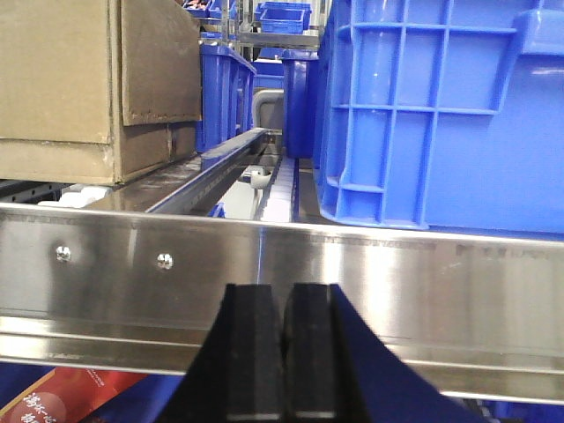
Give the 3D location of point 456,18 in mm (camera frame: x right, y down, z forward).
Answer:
(103, -106, 260)

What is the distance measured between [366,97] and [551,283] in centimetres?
15.1

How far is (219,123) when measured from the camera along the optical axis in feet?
2.343

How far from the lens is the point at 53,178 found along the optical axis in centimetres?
39.7

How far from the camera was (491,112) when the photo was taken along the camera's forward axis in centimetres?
26.9

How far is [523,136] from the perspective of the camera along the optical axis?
0.276 meters

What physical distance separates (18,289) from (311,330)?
218mm

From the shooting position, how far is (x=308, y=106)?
2.229ft

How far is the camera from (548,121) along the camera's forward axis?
0.896 feet

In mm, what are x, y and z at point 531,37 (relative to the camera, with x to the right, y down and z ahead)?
(140, -90, 246)

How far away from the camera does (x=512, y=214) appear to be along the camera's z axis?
290 mm

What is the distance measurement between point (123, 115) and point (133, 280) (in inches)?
7.81

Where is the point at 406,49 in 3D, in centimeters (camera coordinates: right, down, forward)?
(7.6, -9.1, 26.9)

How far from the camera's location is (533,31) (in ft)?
0.804

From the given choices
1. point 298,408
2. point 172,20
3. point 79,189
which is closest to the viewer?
point 298,408

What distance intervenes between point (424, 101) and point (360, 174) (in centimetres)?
6.1

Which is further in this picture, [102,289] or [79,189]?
[79,189]

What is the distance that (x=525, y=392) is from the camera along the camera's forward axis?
247 mm

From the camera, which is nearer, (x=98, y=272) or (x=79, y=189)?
(x=98, y=272)

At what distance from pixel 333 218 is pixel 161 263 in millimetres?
123

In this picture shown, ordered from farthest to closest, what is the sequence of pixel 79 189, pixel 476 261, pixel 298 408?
pixel 79 189 → pixel 476 261 → pixel 298 408

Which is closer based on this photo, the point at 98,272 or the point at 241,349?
the point at 241,349
